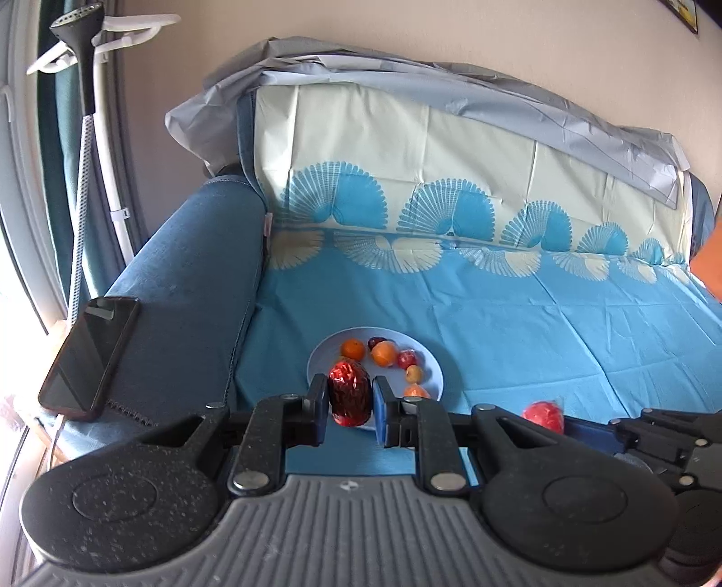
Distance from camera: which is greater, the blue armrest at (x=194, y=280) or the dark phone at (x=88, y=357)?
blue armrest
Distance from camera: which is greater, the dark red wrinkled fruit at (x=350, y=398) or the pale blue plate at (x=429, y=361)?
pale blue plate
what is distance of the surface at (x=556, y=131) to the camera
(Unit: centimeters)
70.0
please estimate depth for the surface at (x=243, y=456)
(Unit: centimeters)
6.8
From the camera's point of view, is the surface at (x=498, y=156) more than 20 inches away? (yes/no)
Yes
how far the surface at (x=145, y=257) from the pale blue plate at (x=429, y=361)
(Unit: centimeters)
45.3
